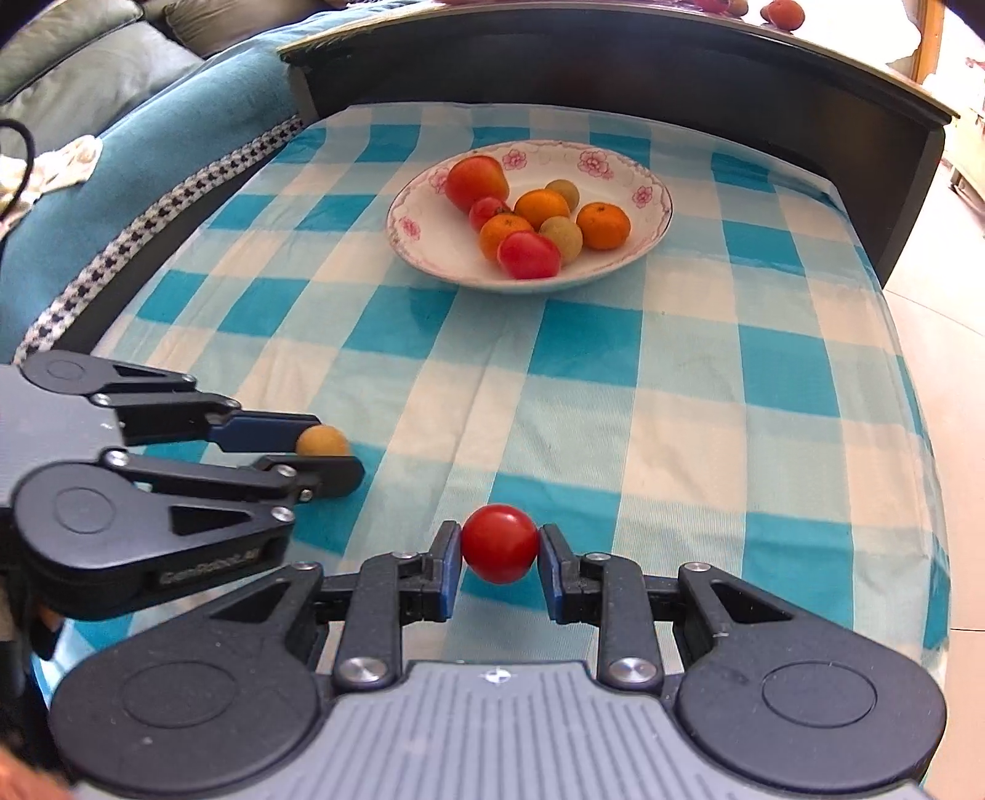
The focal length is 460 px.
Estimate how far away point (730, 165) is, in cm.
31.0
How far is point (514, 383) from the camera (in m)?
0.229
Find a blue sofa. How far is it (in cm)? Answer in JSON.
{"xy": [154, 142], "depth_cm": 27.7}
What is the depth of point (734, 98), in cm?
26.8
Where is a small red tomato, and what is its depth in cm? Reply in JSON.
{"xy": [500, 542], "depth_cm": 13.1}
